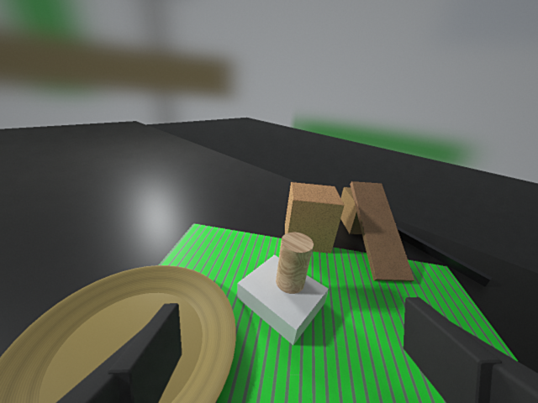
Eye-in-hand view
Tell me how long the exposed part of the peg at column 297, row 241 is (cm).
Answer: 5.8
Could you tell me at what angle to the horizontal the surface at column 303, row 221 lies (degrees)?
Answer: 90
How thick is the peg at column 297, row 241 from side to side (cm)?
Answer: 3.3
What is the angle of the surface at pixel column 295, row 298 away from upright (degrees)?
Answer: 89
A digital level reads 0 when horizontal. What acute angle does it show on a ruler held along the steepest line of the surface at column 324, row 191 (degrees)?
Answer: 0
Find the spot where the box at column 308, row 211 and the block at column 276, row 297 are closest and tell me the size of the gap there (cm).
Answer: 4.6
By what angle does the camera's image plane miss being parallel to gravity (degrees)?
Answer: 28
